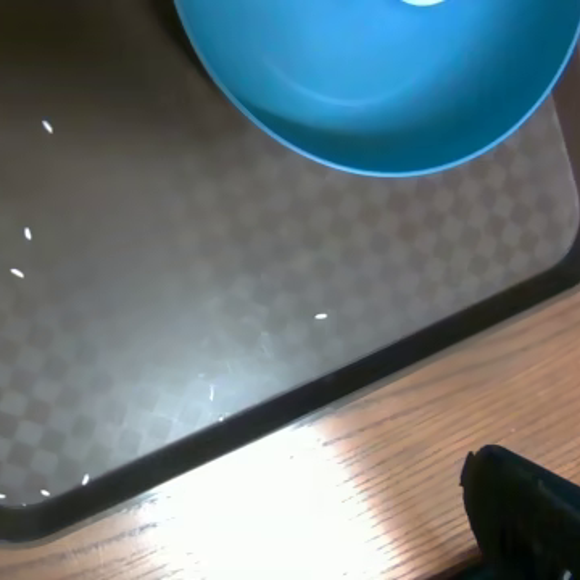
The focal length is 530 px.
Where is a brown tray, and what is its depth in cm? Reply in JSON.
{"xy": [115, 287], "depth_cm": 26.9}
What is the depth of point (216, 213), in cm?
27.3
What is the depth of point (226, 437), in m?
0.284
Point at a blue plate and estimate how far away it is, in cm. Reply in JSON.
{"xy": [390, 86], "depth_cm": 28.0}
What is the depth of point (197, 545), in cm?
29.5
